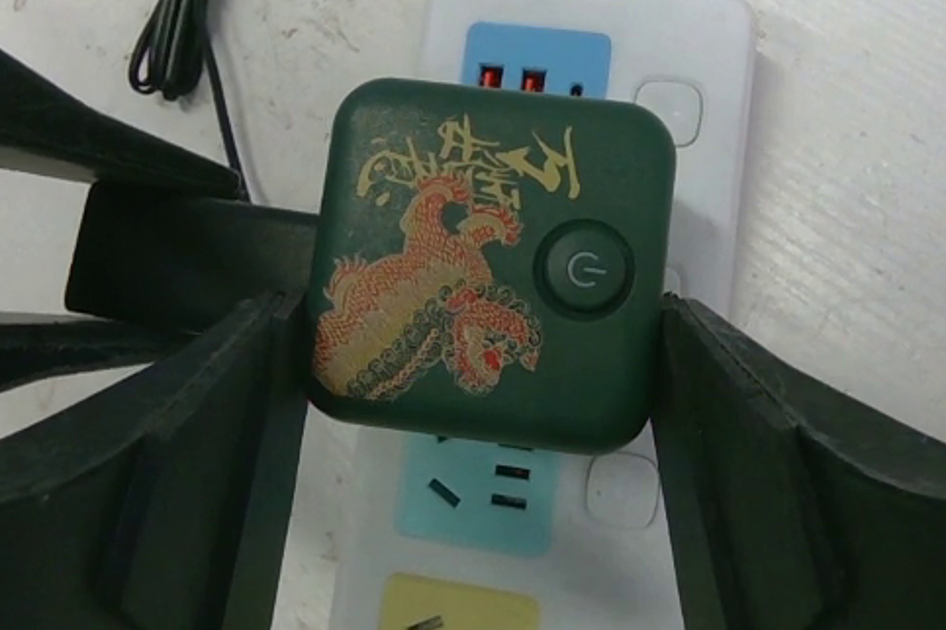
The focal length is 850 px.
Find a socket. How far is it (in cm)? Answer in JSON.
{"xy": [474, 497], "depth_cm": 19.0}
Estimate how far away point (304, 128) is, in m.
0.26
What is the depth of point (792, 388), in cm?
9.8
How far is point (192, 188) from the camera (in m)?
0.16
